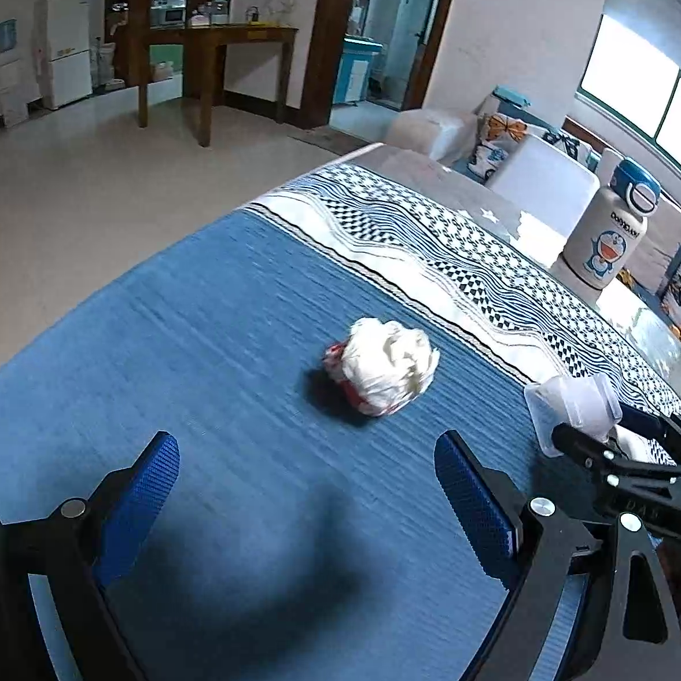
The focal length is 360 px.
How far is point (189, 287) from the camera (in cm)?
23.8
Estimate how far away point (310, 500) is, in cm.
16.5
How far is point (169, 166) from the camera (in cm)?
170.3
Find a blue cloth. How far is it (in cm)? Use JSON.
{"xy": [309, 560], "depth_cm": 14.6}
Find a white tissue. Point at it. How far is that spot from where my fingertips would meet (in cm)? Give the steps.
Where the fingertips would meet: pixel (302, 432), depth: about 13.1 cm
White tissue: pixel (390, 361), depth: about 15.9 cm
Forward = object depth - fingertip depth = 15.9 - 13.1 = 2.8 cm
Right of the fingertips: about 3.9 cm
Down from the fingertips: about -2.5 cm
Straight-line distance = sqrt(forward^2 + right^2 + down^2) = sqrt(2.8^2 + 3.9^2 + (-2.5)^2) = 5.4 cm
